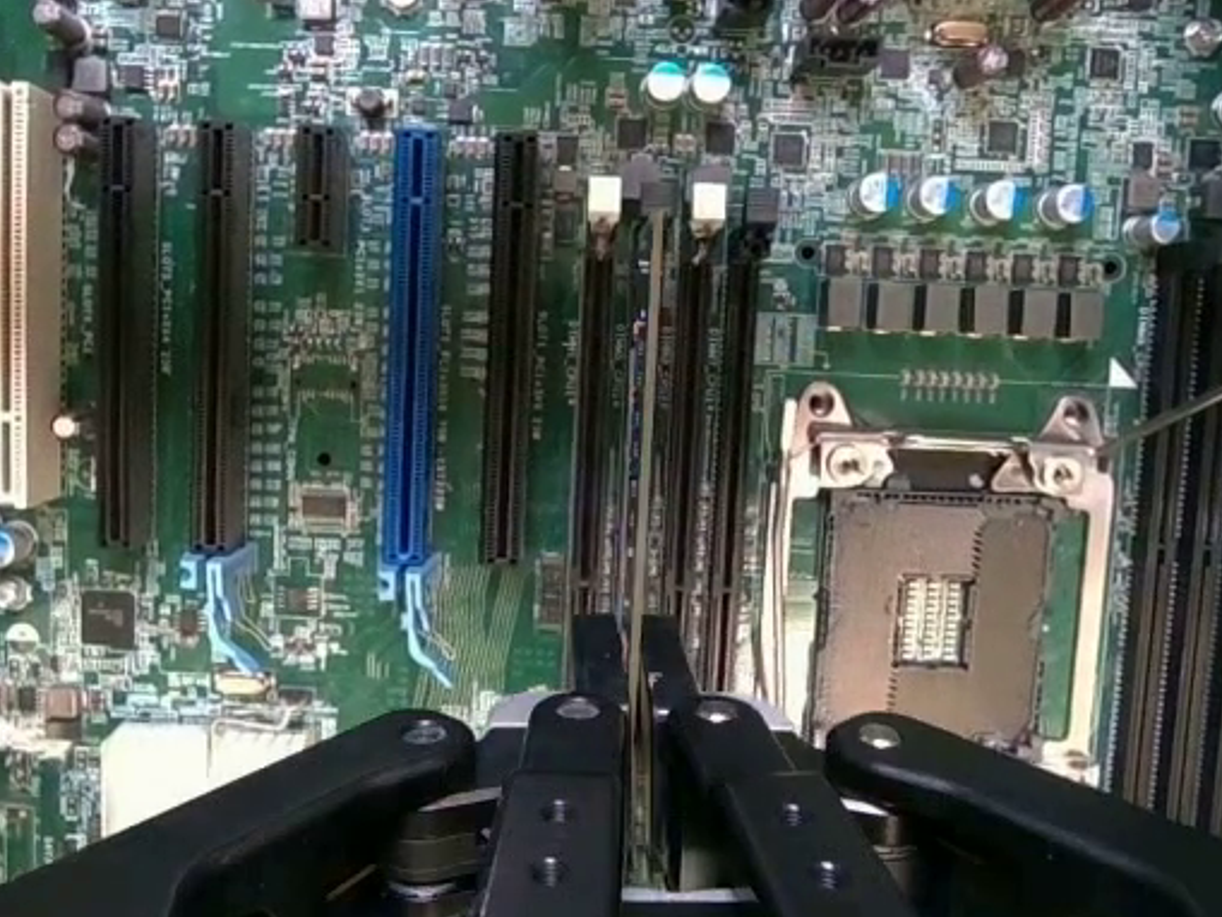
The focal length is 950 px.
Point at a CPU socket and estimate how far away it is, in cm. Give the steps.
Location: (937, 596)
Edges: (824, 573), (1104, 589)
Size in the image = sqrt((1104 - 824)^2 + (589 - 573)^2) = 280 px
Actual size ≈ 6.3 cm
Distance from the camera = focal length * actual size / size in the image = 950 * 6.3 / 280 = 21.4 cm
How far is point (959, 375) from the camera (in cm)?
20.5
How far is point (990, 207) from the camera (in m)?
0.195
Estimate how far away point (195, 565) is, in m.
0.195
